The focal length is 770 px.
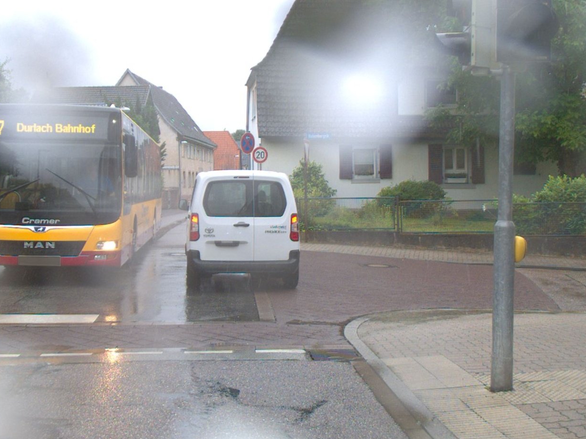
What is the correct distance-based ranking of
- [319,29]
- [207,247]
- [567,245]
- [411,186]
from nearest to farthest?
[207,247] < [567,245] < [411,186] < [319,29]

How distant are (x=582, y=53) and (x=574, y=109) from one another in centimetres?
190

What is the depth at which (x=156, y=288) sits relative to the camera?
11670 millimetres

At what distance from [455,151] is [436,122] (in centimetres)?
133

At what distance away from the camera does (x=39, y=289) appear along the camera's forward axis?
12059mm

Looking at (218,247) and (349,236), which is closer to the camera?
(218,247)

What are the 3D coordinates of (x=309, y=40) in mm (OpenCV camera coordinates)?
(704, -7329, 32661)

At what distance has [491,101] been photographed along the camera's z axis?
25116mm

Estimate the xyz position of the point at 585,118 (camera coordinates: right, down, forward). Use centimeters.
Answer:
(947, -315, 2535)

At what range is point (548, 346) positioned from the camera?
7596 millimetres

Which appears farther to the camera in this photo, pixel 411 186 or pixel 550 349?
pixel 411 186

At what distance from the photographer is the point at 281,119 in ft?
98.5

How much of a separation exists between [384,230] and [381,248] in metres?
1.08

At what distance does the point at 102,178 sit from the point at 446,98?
20.6m

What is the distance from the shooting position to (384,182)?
99.0ft

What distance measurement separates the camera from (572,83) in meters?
26.1

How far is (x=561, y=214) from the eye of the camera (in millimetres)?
19444

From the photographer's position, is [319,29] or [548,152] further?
[319,29]

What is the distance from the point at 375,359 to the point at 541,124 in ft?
62.7

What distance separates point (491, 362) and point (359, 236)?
13.2m

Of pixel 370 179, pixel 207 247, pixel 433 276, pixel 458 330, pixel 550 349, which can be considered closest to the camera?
pixel 550 349

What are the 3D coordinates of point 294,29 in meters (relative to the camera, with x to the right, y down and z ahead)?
(0.07, -7.83, 32.96)

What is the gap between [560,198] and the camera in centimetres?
1948
